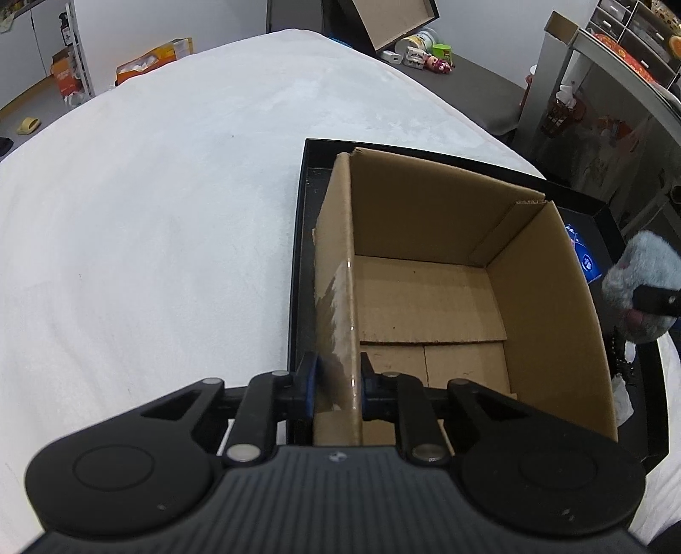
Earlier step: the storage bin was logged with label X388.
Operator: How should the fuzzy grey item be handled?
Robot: Grip it gently; it looks soft.
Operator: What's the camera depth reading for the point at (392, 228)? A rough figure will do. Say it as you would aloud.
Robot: Eight inches.
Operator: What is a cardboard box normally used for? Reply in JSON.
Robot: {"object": "cardboard box", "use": "storing, packing or shipping items"}
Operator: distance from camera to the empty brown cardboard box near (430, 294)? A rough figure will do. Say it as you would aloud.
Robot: Nine inches.
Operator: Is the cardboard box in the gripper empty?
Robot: Yes, nothing can be seen inside it.
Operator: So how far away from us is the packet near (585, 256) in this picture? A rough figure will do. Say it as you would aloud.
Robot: Eleven inches.
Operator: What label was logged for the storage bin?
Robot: X388
